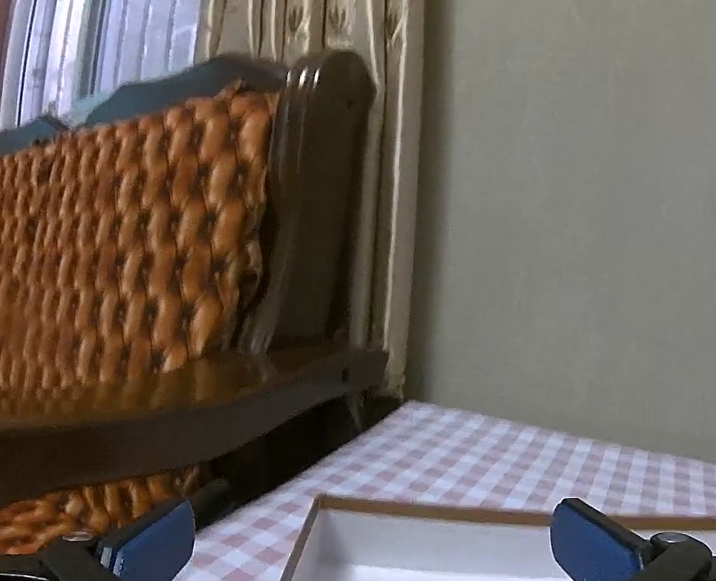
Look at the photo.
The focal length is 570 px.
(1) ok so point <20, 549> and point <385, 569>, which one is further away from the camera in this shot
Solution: point <20, 549>
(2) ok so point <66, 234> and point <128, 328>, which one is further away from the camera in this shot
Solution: point <66, 234>
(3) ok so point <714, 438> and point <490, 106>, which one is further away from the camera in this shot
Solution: point <490, 106>
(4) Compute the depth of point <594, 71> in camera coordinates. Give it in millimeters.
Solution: 553
